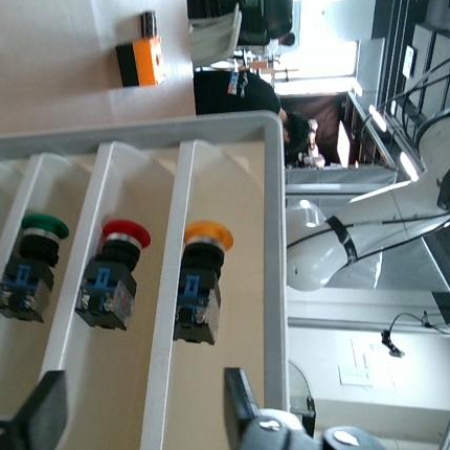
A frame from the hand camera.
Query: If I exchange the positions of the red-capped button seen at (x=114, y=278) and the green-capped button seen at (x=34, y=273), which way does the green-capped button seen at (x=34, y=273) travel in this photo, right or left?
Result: Right.
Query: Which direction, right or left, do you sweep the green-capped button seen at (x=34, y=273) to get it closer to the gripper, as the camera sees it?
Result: Right.
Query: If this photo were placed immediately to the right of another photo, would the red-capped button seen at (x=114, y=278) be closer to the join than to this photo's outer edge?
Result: Yes.
